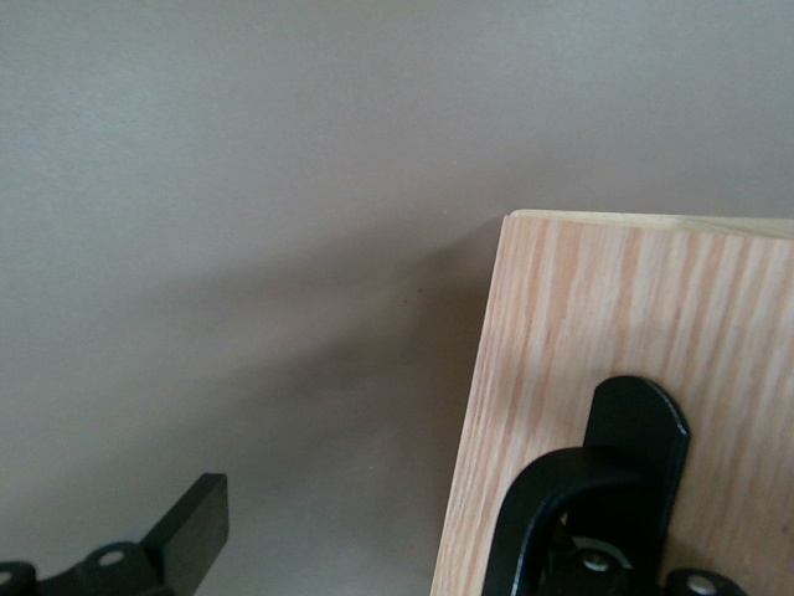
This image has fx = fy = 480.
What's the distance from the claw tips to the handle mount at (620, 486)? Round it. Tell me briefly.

The handle mount at (620, 486) sits 8 centimetres from the gripper's fingertips.

